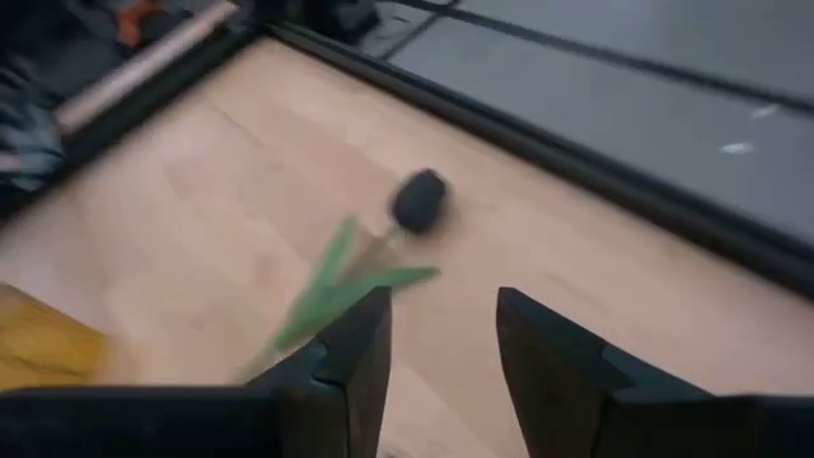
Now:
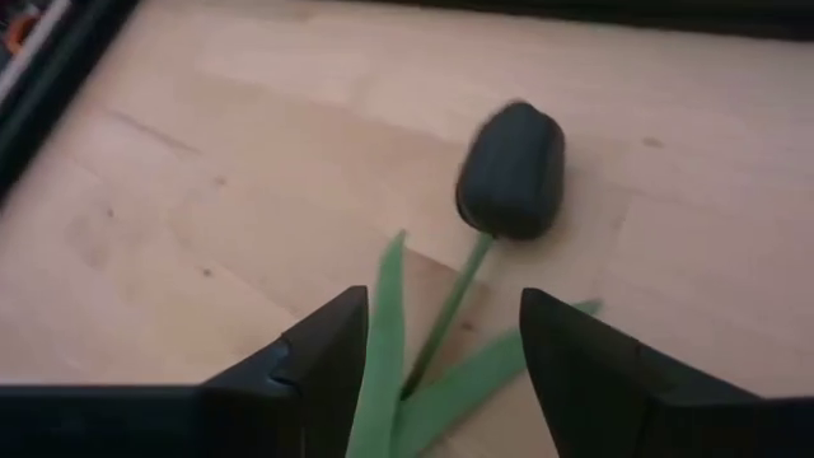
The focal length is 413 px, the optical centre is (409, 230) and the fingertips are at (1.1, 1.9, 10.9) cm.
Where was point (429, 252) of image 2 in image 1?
[366, 225]
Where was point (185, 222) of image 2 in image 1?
[245, 184]
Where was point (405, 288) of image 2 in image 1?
[349, 238]
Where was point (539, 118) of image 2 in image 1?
[438, 183]
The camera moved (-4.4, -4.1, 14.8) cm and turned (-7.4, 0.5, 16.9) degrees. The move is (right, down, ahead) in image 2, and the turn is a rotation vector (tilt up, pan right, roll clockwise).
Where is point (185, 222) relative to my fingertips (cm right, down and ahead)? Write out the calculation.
In image 1: (245, 184)
Lens distortion: small
Corrected for the turn = (245, 184) rotated by (7.4, -0.5, -16.9) degrees = (224, 181)
Disparity in y = 181 - 222 = -41 px
Pixels from centre = 181 - 230 = -49 px
Depth = (focal length * move down - pixels from centre * move ahead) / disparity = (413 * (-4.1) - (-49) * 14.8) / (-41) = (-1693.3 - (-725.2)) / (-41) = -968.1 / (-41) = 23.6 cm
Right of the camera ~ -13.0 cm
Down from the camera ~ -0.5 cm
From the fingertips = (right, down, depth) - fingertips = (-13.0, -0.5, 23.6) - (1.1, 1.9, 10.9) = (-14.1, -2.4, 12.7) cm
Would closing now pinch that exact spot? no
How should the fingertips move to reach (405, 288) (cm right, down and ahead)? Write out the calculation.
In image 1: (349, 238)
Lens distortion: small
Corrected for the turn = (349, 238) rotated by (7.4, -0.5, -16.9) degrees = (342, 203)
Disparity in y = 203 - 288 = -85 px
Pixels from centre = 203 - 230 = -27 px
Depth = (focal length * move down - pixels from centre * move ahead) / disparity = (413 * (-4.1) - (-27) * 14.8) / (-85) = (-1693.3 - (-399.6)) / (-85) = -1293.7 / (-85) = 15.2 cm
Right of the camera = (x - centre x) * depth / focal length = (405 - 409) * 15.2 / 413 = -0.1 cm
Down from the camera = (y - centre y) * depth / focal length = (288 - 230) * 15.2 / 413 = 2.1 cm
From the fingertips = (right, down, depth) - fingertips = (-0.1, 2.1, 15.2) - (1.1, 1.9, 10.9) = (-1.2, 0.2, 4.3) cm
Would closing now pinch that exact spot? no
